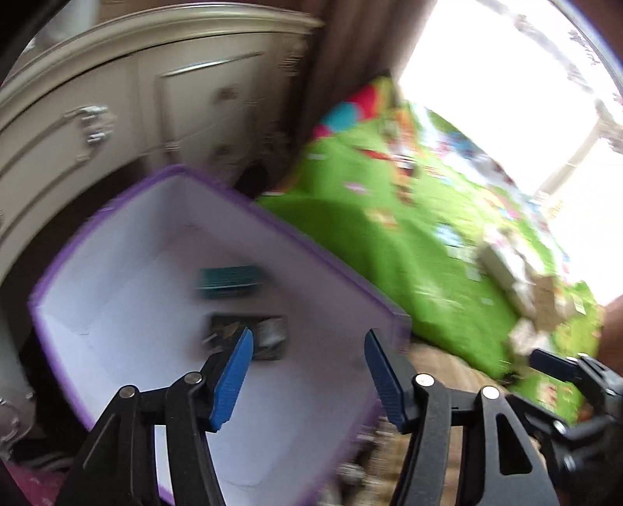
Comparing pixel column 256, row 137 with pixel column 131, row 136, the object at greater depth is pixel column 256, row 137.
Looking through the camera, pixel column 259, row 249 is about 266mm away.
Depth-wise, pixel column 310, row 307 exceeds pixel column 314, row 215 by 63mm.
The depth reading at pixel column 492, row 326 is 238mm.
